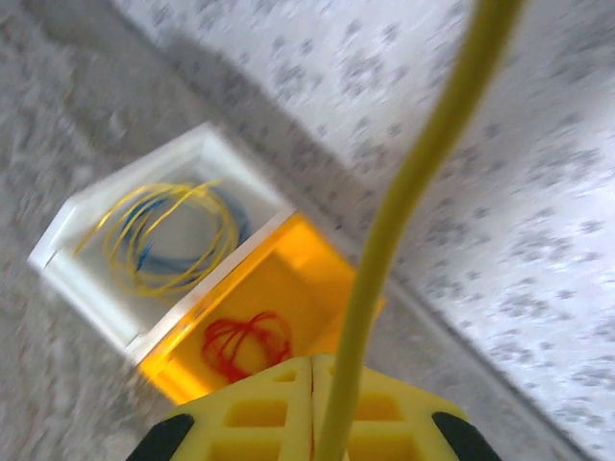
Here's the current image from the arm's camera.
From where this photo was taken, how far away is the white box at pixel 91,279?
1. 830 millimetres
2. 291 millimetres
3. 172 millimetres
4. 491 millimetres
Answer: 2. 291 millimetres
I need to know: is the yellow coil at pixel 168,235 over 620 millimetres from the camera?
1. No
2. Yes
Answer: 1. No
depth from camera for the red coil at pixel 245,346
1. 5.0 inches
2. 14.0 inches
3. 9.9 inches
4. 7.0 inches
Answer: 2. 14.0 inches
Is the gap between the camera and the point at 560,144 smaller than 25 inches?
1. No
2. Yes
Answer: 2. Yes
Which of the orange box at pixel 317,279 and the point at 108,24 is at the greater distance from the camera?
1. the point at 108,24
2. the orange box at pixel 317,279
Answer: 1. the point at 108,24
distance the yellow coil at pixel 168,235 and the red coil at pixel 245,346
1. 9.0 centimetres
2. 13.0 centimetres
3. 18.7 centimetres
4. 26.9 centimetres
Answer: 2. 13.0 centimetres
